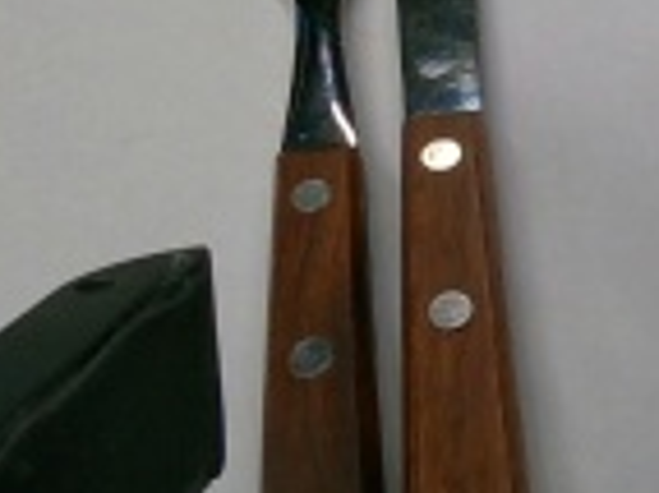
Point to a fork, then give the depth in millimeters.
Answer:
(311, 237), 147 millimeters

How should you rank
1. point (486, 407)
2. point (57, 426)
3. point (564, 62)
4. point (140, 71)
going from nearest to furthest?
point (57, 426) < point (486, 407) < point (564, 62) < point (140, 71)

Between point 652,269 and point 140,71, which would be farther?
point 140,71

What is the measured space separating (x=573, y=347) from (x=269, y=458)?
0.140 feet

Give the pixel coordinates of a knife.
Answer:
(449, 237)

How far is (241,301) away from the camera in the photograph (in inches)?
6.07

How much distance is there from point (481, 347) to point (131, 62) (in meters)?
0.093

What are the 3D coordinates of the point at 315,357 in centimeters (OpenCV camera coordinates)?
(-0.1, 1.4, 13.5)

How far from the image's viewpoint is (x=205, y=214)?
0.165m

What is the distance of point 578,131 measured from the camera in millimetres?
157

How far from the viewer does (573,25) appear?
0.170 m

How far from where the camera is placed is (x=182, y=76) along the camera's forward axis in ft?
0.605

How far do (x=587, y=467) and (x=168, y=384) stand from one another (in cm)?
6.7

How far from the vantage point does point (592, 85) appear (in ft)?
0.530

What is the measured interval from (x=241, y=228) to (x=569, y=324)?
0.176ft

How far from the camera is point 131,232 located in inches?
6.58

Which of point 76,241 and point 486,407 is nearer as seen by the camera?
point 486,407

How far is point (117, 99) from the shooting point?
0.185m

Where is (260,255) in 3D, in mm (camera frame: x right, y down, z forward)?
(-9, 1, 158)
